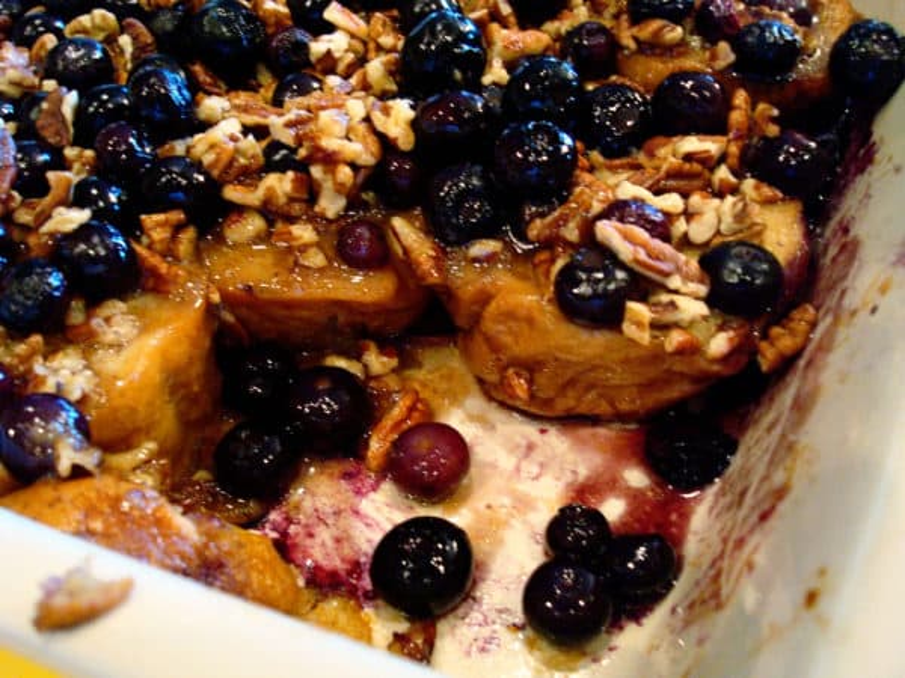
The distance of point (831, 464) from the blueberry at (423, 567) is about 0.055 metres.
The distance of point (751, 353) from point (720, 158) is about 0.030 metres.
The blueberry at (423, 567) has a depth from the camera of 0.200 metres.
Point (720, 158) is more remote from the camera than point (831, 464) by 0.038 metres.
